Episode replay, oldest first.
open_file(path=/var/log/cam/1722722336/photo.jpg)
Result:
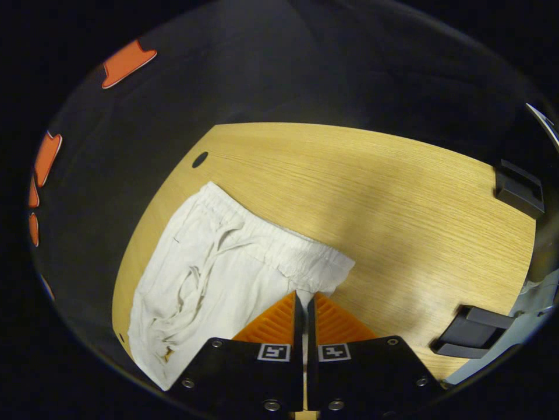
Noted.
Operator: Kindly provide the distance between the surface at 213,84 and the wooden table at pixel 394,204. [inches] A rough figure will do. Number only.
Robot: 25
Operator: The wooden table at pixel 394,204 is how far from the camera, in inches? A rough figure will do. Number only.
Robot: 6
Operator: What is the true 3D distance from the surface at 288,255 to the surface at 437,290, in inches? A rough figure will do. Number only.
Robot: 6
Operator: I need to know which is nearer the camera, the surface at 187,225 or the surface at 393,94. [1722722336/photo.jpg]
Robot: surface at 187,225
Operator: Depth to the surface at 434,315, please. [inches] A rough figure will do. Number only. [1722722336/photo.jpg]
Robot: 3
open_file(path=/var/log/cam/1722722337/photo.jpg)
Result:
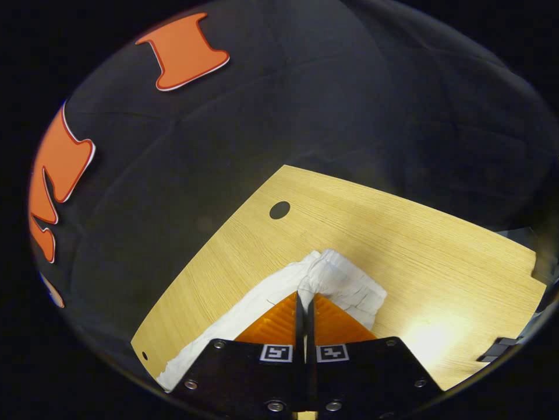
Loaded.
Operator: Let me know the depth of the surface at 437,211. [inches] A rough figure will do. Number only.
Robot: 9
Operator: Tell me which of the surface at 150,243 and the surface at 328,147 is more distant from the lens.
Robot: surface at 328,147
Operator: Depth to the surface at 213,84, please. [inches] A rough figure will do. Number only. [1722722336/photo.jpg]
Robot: 18
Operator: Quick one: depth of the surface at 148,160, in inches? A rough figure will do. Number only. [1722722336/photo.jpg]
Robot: 17
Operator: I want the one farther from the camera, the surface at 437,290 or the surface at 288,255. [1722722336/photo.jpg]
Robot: surface at 288,255
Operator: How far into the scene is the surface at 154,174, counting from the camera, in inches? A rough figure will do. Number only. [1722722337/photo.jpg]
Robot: 14
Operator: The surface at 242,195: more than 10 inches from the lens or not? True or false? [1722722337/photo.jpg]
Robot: true
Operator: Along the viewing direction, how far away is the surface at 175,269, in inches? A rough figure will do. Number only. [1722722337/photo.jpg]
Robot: 18
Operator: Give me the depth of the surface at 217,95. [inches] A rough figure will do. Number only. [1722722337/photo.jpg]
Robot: 14
